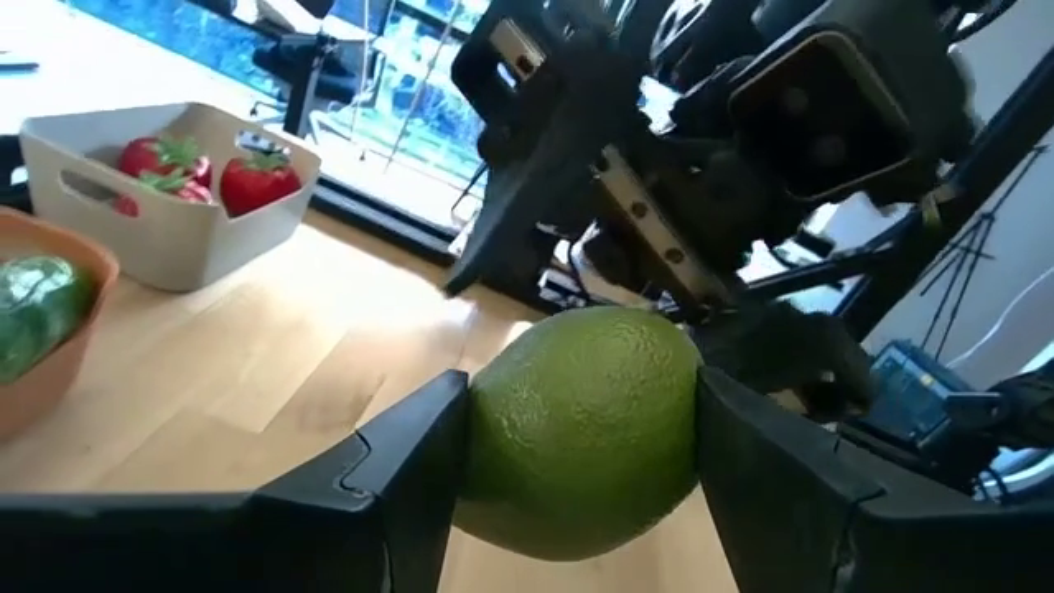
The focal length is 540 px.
Input: Thinking about the orange basket at pixel 35,394, would the tomato at pixel 257,180 need to go farther away from the camera or closer to the camera to end up in the same spot?
Output: closer
Input: I need the image direction: is the orange basket at pixel 35,394 up or down from the tomato at pixel 257,180 in this shot?
Output: down
Input: The gripper's maximum opening is 40 millimeters. Is the tomato at pixel 257,180 narrow enough to go between the fingers? Yes or no?
Output: no
